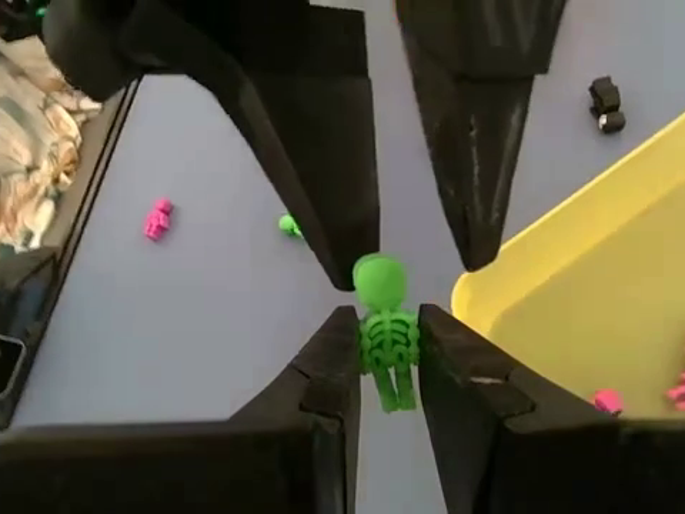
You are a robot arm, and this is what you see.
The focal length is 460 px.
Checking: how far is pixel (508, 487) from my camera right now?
0.061 m
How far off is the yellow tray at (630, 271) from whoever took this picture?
0.242 m
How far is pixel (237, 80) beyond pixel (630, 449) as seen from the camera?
0.063 m
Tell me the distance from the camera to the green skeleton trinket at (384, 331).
0.099 m
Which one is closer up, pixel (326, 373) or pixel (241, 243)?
pixel (326, 373)
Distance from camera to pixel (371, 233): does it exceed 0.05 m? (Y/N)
Y
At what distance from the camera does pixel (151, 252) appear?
0.376 m
